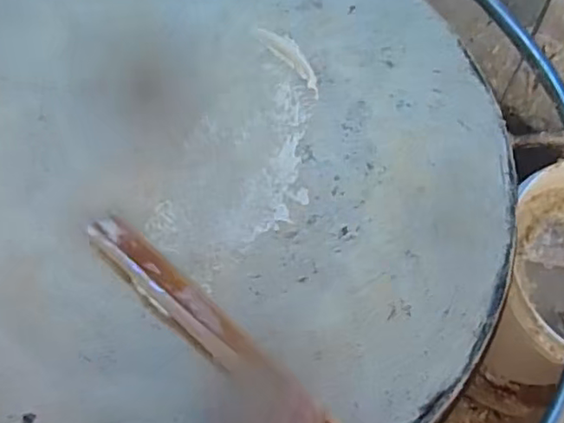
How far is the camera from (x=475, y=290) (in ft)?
1.75

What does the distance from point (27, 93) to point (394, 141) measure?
367 mm

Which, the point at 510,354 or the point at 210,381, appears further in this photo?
the point at 510,354

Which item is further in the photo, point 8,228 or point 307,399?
point 8,228

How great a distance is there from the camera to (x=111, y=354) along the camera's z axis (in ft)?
1.76

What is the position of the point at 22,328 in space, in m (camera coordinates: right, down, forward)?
(-0.221, 0.103, 0.549)

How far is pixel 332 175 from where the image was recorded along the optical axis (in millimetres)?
584

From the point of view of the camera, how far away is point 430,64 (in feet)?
2.07

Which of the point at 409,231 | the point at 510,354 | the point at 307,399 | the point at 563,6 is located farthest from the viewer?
the point at 510,354

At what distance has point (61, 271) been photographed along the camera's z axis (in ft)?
1.84

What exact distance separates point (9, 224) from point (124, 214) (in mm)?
104

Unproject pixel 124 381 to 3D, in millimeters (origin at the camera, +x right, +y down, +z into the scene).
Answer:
(-131, 147, 527)

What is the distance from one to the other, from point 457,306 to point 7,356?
39.4cm

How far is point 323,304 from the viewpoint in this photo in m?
0.54

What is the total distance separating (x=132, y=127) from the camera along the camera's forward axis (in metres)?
0.62

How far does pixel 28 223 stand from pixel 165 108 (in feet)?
0.55

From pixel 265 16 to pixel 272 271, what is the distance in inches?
11.05

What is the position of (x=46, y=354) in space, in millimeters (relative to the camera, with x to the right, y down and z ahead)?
(-199, 124, 540)

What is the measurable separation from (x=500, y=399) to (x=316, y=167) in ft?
2.01

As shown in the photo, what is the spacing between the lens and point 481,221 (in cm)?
55.9

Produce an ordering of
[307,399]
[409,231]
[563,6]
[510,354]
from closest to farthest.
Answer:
[307,399]
[409,231]
[563,6]
[510,354]

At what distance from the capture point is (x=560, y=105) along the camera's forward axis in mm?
631
